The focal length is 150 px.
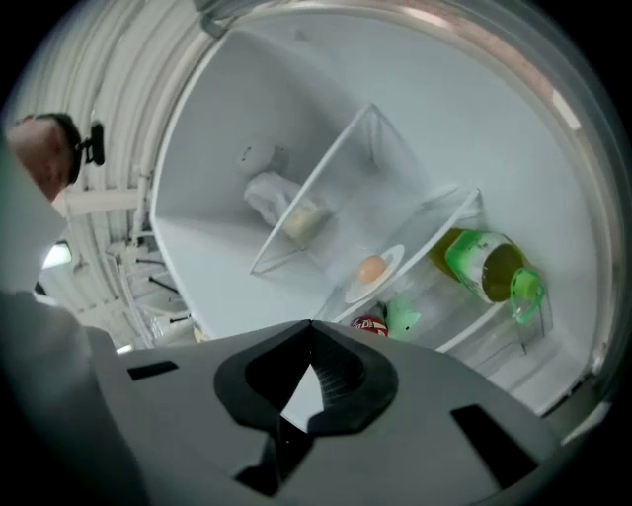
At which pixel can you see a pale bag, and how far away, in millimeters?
(280, 206), 382 millimeters

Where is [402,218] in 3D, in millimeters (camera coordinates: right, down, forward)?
(272, -99, 424)

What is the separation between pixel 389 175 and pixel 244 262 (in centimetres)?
47.4

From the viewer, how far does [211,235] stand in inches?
13.00

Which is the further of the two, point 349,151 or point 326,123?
point 349,151

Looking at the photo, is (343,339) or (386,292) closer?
(343,339)

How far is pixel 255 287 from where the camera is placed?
0.315 meters

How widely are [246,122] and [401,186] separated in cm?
44.2

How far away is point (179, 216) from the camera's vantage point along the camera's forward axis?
28.4 centimetres

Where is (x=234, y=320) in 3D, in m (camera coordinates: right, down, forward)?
(-0.144, 0.125, 0.232)

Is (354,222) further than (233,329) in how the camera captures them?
Yes

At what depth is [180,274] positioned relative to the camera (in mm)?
216

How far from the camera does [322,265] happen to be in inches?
22.19

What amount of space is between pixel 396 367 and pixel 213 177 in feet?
1.397

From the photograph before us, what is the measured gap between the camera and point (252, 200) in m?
0.368

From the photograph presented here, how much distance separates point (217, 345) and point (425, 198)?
0.467m

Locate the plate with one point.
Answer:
(392, 262)

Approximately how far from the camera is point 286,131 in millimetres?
334

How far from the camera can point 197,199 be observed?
0.295 m
